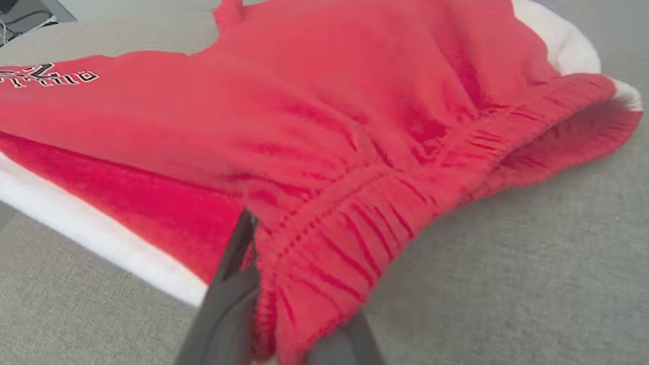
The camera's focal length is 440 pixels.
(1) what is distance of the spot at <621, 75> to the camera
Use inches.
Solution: The depth is 8.4 in.
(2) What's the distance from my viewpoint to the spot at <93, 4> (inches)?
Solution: Roughly 33.6 in.
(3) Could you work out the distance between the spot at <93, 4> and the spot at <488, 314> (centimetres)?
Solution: That's roughly 97.2 cm.
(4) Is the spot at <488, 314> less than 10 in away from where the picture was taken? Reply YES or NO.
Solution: YES.
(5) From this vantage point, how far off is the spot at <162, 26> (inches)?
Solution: Looks like 15.3 in.
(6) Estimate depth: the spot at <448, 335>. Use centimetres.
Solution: Looks like 17.0 cm.
